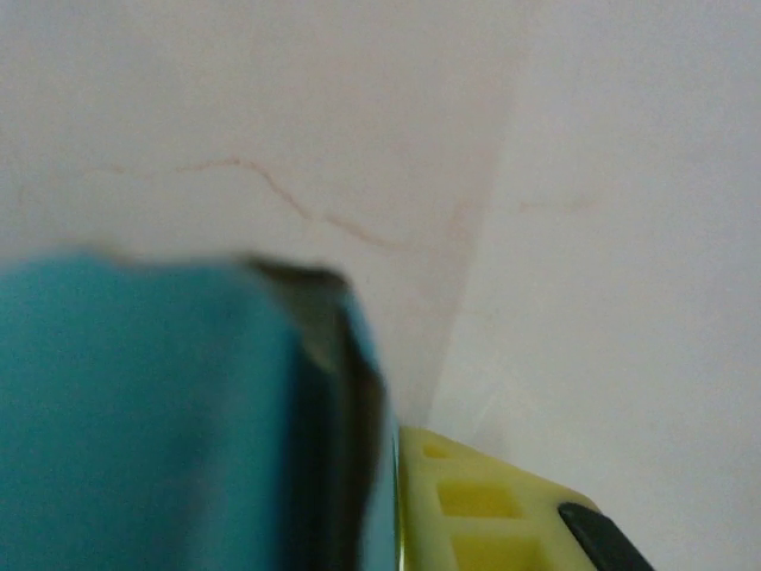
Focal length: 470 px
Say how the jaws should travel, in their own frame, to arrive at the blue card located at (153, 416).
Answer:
7.3 cm left, 3.1 cm down, 4.3 cm forward
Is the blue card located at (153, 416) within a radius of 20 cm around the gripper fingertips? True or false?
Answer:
true
